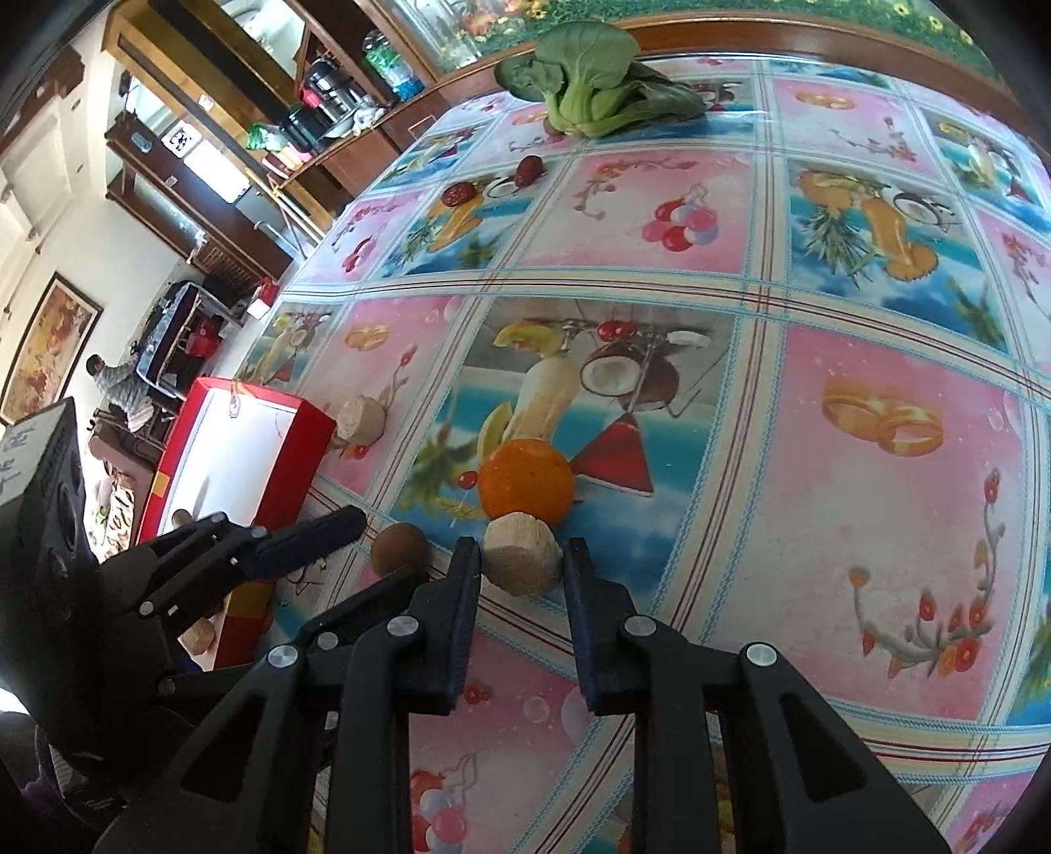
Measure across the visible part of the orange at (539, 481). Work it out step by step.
True span ≈ 3.2 cm
Edges: (478, 474), (573, 486)
Apparent span = √((573 − 478)² + (486 − 474)²) = 96 px
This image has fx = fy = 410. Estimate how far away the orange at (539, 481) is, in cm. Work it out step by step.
Depth = focal length × true span ÷ apparent span = 410 × 3.2 ÷ 96 = 13.7 cm
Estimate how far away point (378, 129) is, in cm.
100.2
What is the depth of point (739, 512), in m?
0.12
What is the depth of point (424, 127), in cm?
104.4
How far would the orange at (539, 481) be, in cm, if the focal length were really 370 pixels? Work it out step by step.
Depth = focal length × true span ÷ apparent span = 370 × 3.2 ÷ 96 = 12.3 cm
